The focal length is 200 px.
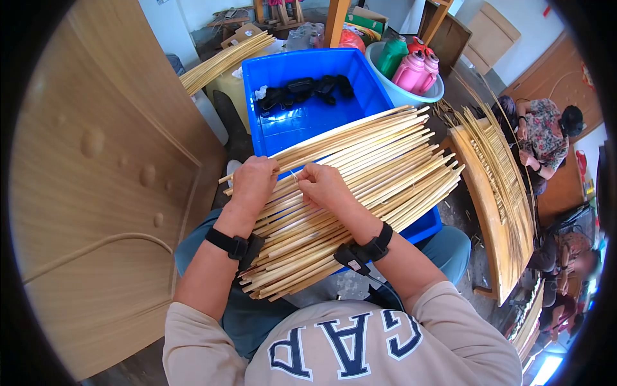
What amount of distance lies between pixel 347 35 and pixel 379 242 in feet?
3.077

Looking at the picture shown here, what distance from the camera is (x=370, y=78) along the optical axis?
533 mm

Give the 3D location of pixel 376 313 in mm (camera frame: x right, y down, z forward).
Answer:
(98, 183, 241)

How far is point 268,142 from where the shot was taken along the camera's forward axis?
59.9 cm

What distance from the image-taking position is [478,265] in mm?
778

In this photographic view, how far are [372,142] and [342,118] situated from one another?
0.839ft

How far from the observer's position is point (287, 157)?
40.0 cm

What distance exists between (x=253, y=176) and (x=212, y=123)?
0.485 metres

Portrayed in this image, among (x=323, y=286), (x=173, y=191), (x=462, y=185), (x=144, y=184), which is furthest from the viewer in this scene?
(x=462, y=185)

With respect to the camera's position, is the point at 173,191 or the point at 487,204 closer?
the point at 173,191

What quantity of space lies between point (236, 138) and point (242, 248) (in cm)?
68.2

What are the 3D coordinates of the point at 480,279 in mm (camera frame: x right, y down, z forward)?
(1024, 535, 755)

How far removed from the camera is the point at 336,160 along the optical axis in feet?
1.362

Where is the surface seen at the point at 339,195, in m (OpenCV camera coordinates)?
(0.045, 0.008, 0.303)

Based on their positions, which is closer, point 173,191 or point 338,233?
point 338,233

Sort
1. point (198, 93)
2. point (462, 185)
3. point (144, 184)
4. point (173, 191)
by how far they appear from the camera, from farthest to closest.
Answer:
1. point (462, 185)
2. point (198, 93)
3. point (173, 191)
4. point (144, 184)

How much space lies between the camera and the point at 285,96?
62.7cm

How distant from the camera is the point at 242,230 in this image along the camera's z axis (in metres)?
0.282

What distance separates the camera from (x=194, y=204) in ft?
1.992

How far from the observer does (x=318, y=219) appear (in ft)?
1.239

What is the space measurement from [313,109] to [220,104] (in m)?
0.543

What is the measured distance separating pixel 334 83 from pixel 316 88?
0.074 m
